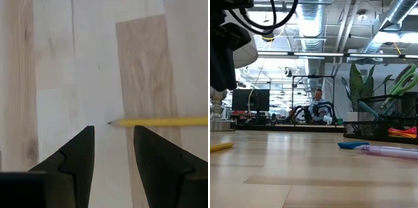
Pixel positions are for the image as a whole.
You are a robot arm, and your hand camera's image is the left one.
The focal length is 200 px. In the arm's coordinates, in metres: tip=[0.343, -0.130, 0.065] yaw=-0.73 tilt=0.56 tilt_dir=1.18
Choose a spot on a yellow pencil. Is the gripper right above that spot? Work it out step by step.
Yellow pencil: at (200, 120)
Going straight down, the gripper lands at: (125, 135)
Gap right in the image: about 0.062 m
Gap up in the image: about 0.011 m
Image right, in the arm's axes = (cos(yaw), sin(yaw)) = (cos(-0.73), sin(-0.73)) = (0.745, -0.667)
Image up, in the arm's axes = (-sin(yaw), cos(yaw)) = (0.667, 0.745)
Move = gap right * image right + gap up * image up = 0.062 * (0.745, -0.667) + 0.011 * (0.667, 0.745) = (0.054, -0.033) m
New position = tip + move = (0.343, -0.130) + (0.054, -0.033) = (0.397, -0.163) m
Length of the move = sqrt(0.054^2 + (-0.033)^2) = 0.063 m
Lined up (within 0.02 m)? 0.063 >= 0.02, so no
